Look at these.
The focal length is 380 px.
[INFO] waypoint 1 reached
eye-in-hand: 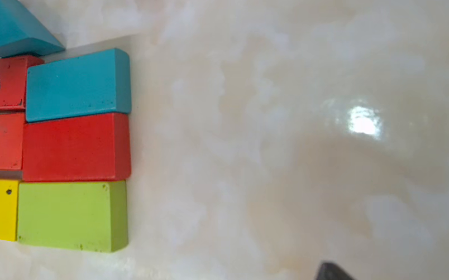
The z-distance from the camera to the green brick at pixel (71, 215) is 180 mm.
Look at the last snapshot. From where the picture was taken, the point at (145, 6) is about 189 mm away.
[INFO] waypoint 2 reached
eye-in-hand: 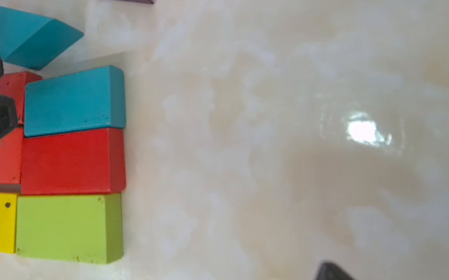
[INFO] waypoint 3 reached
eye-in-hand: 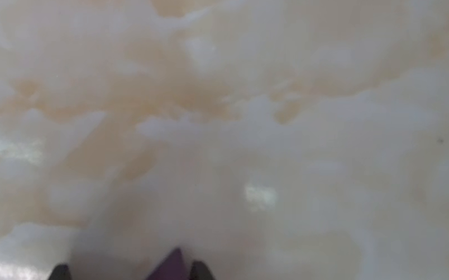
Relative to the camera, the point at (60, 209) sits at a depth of 94 mm.
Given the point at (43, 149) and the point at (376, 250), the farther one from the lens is the point at (376, 250).
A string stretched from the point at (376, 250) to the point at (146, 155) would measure 64 mm.
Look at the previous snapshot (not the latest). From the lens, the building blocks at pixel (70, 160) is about 187 mm away.
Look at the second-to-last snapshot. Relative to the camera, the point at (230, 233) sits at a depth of 179 mm.
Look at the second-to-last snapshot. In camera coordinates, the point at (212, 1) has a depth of 186 mm.
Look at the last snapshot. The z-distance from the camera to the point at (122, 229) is 99 mm.
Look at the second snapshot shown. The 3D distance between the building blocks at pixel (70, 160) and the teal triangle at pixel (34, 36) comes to 67 mm.
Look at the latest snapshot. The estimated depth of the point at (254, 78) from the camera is 95 mm.
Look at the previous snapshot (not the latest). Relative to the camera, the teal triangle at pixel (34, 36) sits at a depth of 183 mm.
